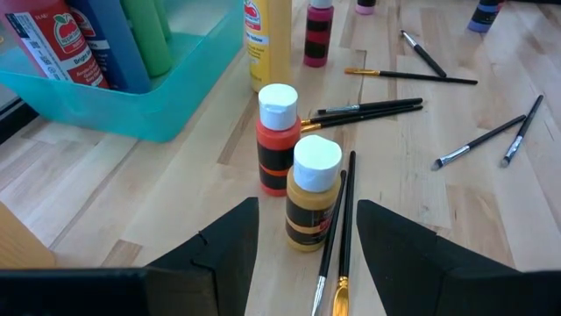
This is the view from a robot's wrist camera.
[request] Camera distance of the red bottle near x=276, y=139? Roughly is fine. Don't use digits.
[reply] Twenty-one centimetres.
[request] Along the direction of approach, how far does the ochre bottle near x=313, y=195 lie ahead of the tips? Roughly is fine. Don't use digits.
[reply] Six centimetres.
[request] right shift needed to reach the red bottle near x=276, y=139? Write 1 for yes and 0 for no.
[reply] 0
